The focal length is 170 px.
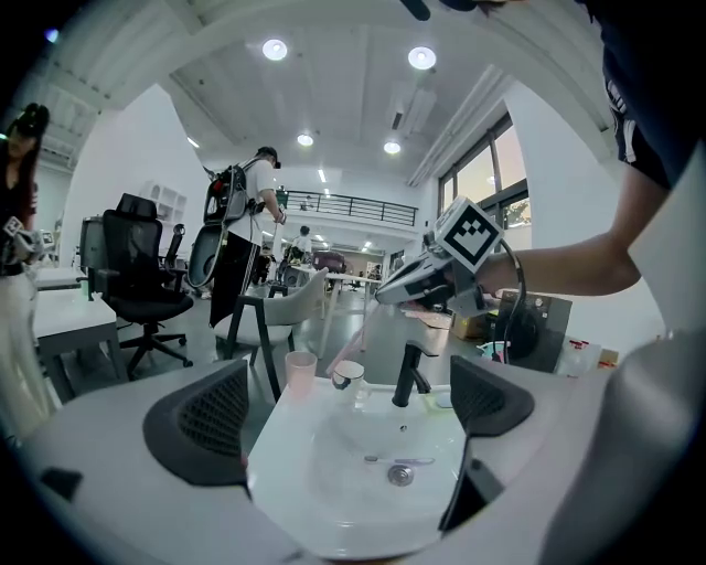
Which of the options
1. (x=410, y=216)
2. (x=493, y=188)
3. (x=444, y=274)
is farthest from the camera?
(x=410, y=216)

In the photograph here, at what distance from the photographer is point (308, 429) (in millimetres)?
272

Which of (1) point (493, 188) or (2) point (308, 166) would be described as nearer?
(1) point (493, 188)

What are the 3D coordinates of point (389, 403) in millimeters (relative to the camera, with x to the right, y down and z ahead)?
(103, 333, 384)

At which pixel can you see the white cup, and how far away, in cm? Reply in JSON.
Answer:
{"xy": [348, 374], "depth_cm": 35.6}

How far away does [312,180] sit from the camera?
6.468 metres

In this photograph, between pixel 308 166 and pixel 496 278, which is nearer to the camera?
pixel 496 278

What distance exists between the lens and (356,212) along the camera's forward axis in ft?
21.642

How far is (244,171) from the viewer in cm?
99.4

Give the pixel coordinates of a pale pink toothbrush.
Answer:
(364,324)

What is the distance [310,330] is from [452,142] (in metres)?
6.198

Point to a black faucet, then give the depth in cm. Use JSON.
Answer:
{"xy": [412, 374], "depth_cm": 35.7}

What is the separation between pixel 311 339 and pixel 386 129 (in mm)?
6442

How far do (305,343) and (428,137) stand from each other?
265.45 inches

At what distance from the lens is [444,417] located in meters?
0.332

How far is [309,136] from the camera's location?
4860 mm

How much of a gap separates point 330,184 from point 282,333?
719.7cm

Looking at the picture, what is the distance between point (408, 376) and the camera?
14.55 inches

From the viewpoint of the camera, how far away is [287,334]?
84.5cm

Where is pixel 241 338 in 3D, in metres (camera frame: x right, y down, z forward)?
(-0.495, 0.265, 0.653)
